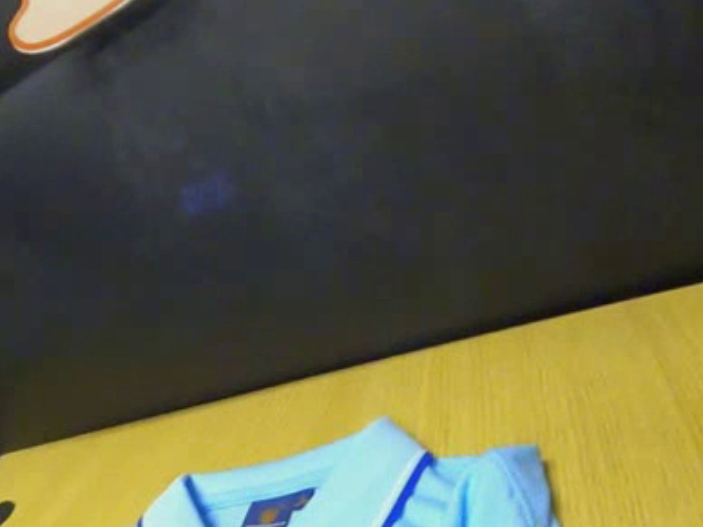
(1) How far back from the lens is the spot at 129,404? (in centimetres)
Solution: 46.8
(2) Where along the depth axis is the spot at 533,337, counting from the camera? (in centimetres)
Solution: 38.7
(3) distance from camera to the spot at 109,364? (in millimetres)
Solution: 449
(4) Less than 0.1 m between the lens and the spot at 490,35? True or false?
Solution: false
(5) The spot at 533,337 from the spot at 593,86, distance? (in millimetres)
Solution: 200
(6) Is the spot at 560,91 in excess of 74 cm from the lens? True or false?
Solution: false
